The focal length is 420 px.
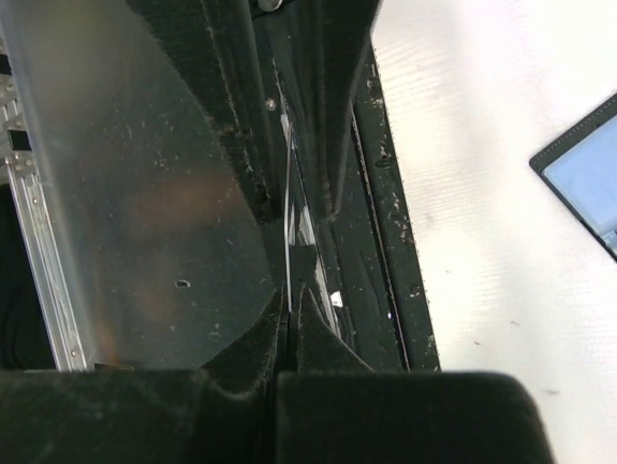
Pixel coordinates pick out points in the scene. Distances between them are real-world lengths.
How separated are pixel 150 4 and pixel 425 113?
0.318 m

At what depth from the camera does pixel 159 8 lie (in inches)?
2.73

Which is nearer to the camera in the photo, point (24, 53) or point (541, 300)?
point (541, 300)

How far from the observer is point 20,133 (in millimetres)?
629

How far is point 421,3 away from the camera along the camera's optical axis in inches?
13.56

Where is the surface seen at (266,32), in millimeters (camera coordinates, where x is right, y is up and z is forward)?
(-41, 195, 414)

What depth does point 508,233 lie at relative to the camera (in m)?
0.336

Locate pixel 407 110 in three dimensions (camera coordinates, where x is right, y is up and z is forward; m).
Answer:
(0.085, 0.104, 0.362)

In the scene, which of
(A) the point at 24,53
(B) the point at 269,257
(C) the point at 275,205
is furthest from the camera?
(A) the point at 24,53

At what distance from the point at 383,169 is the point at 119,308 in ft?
1.398

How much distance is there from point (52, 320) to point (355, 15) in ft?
2.459

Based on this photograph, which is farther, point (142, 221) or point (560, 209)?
point (142, 221)

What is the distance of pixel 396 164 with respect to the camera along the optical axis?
1.226 ft

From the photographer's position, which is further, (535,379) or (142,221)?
(142,221)

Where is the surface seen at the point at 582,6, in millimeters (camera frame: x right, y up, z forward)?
(192, 158, 294)

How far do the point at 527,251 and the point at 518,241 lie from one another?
1.1cm

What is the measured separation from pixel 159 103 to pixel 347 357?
0.485 m

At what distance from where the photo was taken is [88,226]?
59.7cm

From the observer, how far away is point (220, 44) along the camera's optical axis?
0.075 metres

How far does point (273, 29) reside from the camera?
41.0 cm

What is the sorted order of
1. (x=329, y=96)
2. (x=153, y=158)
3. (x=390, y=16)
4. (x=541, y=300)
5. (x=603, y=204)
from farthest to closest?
(x=153, y=158) → (x=390, y=16) → (x=541, y=300) → (x=603, y=204) → (x=329, y=96)

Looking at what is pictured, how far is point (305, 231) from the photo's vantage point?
1.396ft

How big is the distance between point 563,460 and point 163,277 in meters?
0.460
